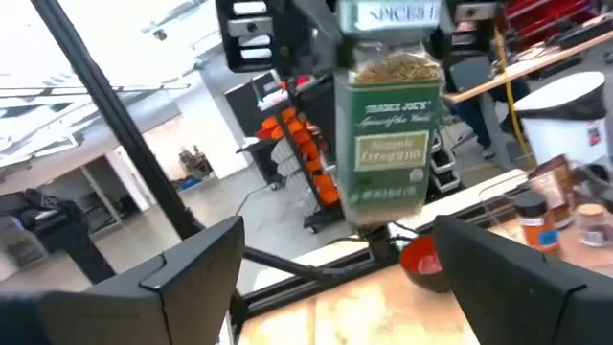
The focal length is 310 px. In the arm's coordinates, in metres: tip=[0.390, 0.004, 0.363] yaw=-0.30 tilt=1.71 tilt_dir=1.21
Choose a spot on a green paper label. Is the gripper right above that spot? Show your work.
Green paper label: pixel (389, 152)
Going straight down, the gripper lands: below the image
Error right in the image ≈ 0.031 m
Error up in the image ≈ 0.025 m
Image right, in the arm's axes = (cos(yaw), sin(yaw)) = (cos(-0.30), sin(-0.30)) = (0.955, -0.296)
Image up, in the arm's axes = (-sin(yaw), cos(yaw)) = (0.296, 0.955)
Move = error right × image right + error up × image up = 0.031 × (0.955, -0.296) + 0.025 × (0.296, 0.955) = (0.037, 0.015) m
Goal = tip + move = (0.390, 0.004) + (0.037, 0.015) = (0.427, 0.019) m
Distance to move = √(0.037² + 0.015²) = 0.040 m
Lined up (within 0.02 m)? 0.040 ≥ 0.02, so no
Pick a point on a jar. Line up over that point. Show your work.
Jar: pixel (389, 125)
Going straight down, the gripper lands: below the image
Error right in the image ≈ 0.035 m
Error up in the image ≈ 0.023 m
Image right, in the arm's axes = (cos(yaw), sin(yaw)) = (cos(-0.30), sin(-0.30)) = (0.955, -0.296)
Image up, in the arm's axes = (-sin(yaw), cos(yaw)) = (0.296, 0.955)
Move = error right × image right + error up × image up = 0.035 × (0.955, -0.296) + 0.023 × (0.296, 0.955) = (0.040, 0.012) m
Goal = tip + move = (0.390, 0.004) + (0.040, 0.012) = (0.430, 0.016) m
Distance to move = √(0.040² + 0.012²) = 0.042 m
Lined up before moving (within 0.02 m)? 0.042 ≥ 0.02, so no
